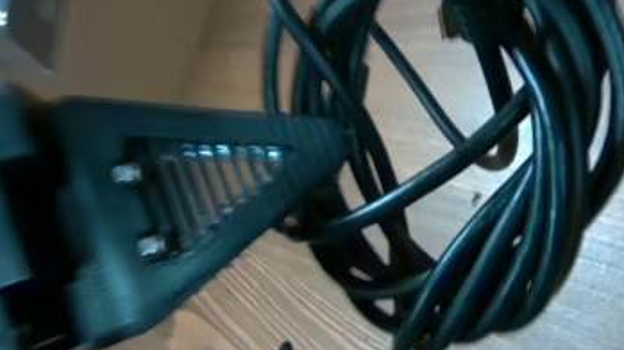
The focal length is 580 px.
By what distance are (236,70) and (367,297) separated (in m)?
0.632

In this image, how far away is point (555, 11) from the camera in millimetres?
120

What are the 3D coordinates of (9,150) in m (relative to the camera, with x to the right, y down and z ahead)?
(-0.069, -0.006, 0.145)

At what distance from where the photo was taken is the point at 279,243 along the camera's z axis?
23.12 inches

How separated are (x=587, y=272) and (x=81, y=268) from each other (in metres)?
0.283

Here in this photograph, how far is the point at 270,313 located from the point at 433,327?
435 mm

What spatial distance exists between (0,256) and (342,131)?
0.094m

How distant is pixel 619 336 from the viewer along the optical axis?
303mm

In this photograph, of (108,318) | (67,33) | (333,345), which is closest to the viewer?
(108,318)

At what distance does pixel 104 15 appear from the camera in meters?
0.807

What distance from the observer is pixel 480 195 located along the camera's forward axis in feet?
1.328

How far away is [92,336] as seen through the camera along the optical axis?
0.503 feet

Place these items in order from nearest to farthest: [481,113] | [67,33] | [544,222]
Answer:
[544,222]
[481,113]
[67,33]

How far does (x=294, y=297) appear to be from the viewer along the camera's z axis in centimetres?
54.5

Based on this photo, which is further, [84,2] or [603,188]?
[84,2]

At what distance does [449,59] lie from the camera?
1.537 feet

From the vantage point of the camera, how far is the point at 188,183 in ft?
0.550

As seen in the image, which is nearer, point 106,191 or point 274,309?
point 106,191

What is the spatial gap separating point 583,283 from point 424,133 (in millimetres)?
185

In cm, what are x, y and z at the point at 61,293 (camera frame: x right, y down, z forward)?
(-6.3, 3.0, 15.7)

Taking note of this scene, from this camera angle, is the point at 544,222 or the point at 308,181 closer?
the point at 544,222

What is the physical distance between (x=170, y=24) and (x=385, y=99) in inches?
17.73

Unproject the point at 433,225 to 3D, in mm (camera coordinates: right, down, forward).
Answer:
(94, 39, 434)
